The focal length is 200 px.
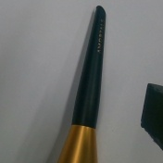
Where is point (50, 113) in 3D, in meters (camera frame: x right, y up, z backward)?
(-0.024, -0.024, -0.150)

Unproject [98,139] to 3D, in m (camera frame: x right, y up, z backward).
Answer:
(0.012, -0.042, -0.151)

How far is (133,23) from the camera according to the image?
180mm

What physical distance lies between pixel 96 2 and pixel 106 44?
1.59 inches

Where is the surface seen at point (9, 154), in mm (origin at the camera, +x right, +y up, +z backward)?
(-51, -52, -137)

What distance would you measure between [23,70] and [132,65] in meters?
0.09

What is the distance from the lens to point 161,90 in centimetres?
9.6

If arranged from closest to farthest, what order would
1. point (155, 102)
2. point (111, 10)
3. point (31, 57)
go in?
point (155, 102) → point (31, 57) → point (111, 10)

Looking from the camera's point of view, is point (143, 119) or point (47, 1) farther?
point (47, 1)

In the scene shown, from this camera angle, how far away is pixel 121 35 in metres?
0.17

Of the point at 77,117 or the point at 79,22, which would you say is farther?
the point at 79,22

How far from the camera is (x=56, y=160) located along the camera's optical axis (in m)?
0.14

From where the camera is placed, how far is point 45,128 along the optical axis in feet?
0.48

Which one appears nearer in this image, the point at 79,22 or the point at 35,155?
the point at 35,155

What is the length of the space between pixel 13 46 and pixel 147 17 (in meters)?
0.12

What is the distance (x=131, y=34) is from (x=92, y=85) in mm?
62

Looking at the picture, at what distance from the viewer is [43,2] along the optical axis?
0.563 feet

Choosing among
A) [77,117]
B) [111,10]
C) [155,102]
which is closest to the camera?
[155,102]

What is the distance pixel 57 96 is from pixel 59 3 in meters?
0.08

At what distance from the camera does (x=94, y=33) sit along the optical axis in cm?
16.2

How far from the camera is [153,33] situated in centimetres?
18.0

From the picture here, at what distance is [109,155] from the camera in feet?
0.49

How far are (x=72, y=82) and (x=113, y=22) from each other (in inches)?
2.49
